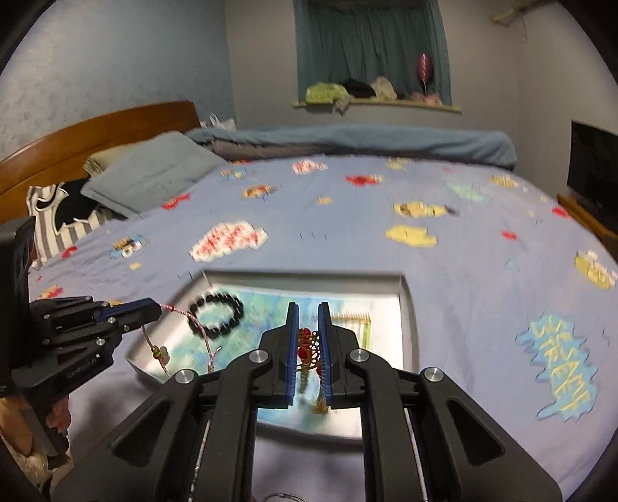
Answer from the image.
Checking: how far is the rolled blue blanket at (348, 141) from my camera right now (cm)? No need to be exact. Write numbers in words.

One hundred four centimetres

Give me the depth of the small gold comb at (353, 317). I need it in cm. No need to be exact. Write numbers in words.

Twenty-six centimetres

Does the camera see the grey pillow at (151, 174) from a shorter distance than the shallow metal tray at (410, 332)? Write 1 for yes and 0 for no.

0

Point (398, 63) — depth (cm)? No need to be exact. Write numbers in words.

One hundred eighty-eight centimetres

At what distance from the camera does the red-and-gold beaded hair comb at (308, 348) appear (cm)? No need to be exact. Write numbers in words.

Fourteen centimetres

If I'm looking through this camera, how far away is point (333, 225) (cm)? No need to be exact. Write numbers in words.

Forty-eight centimetres

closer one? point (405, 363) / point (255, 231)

Point (405, 363)

